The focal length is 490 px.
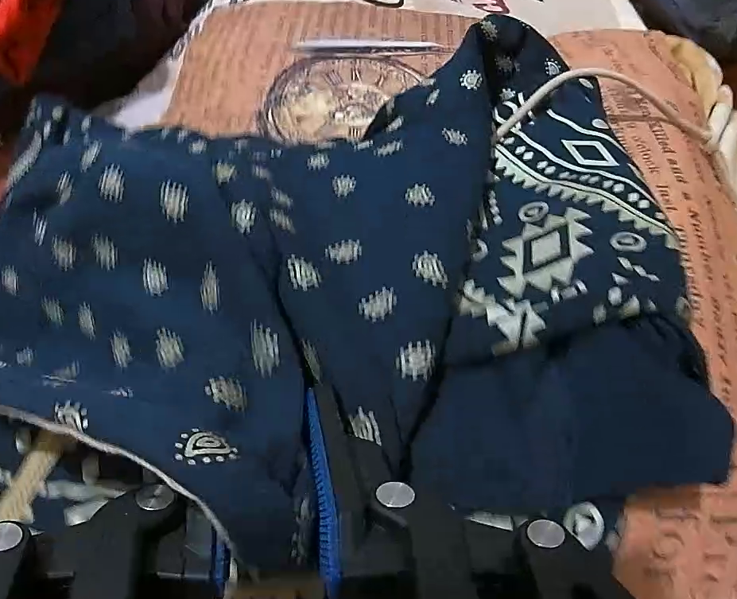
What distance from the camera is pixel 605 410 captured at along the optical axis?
0.406 ft

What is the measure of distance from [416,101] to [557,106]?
6.8cm

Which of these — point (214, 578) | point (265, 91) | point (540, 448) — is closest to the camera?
point (214, 578)

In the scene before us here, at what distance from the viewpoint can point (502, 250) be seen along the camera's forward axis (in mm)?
166

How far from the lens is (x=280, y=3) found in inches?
14.89

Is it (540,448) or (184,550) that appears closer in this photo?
(184,550)

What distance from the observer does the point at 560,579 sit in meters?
0.062

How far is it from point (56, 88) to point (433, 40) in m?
0.340

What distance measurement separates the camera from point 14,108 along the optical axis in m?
0.363

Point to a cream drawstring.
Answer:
(615, 75)

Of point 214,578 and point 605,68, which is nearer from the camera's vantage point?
point 214,578

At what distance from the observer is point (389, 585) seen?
0.069 m

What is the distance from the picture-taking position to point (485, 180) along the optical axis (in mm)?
192

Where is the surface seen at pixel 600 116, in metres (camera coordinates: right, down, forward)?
(0.109, -0.079, 0.195)

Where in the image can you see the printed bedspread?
(702,169)

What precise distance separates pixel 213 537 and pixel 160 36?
442mm

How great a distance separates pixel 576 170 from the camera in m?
0.181

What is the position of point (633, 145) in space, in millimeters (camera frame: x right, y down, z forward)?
(138, -73, 215)

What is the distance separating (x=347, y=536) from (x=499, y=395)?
7.1 cm
